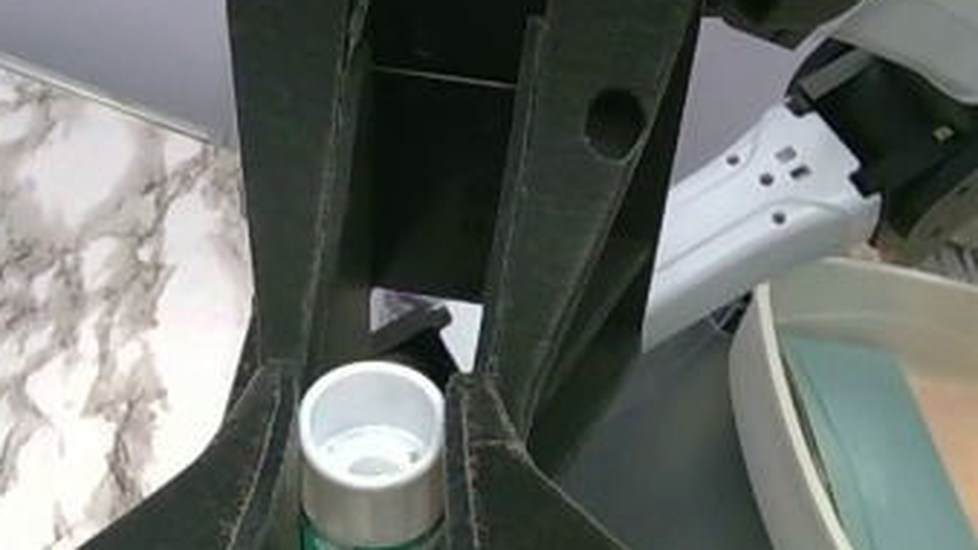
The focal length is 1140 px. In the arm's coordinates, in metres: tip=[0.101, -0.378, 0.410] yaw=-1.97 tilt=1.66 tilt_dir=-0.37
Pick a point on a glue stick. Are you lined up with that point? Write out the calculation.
Glue stick: at (374, 528)
Going straight down, the gripper lands at: (381, 394)
Gap right in the image: about 0.001 m
Gap up in the image: about -0.019 m
Image right, in the arm's axes = (cos(yaw), sin(yaw)) = (cos(-1.97), sin(-1.97)) = (-0.389, -0.921)
Image up, in the arm's axes = (-sin(yaw), cos(yaw)) = (0.921, -0.389)
Move = gap right * image right + gap up * image up = 0.001 * (-0.389, -0.921) + (-0.019) * (0.921, -0.389) = (-0.018, 0.006) m
New position = tip + move = (0.101, -0.378) + (-0.018, 0.006) = (0.083, -0.372) m
Length of the move = sqrt((-0.018)^2 + 0.006^2) = 0.019 m
Lined up (within 0.02 m)? 0.019 < 0.02, so yes
